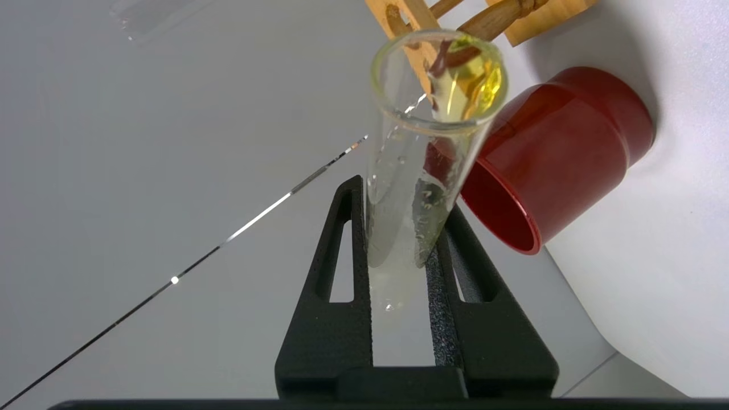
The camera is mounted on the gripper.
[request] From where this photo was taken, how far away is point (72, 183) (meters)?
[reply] 0.370 meters.
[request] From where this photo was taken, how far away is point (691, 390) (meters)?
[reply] 0.355 meters.
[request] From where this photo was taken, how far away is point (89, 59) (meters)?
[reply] 0.353 meters.
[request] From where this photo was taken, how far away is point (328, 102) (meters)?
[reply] 0.384 meters.
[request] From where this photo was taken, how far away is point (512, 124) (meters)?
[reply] 0.200 meters.
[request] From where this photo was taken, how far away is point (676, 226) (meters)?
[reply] 0.233 meters.
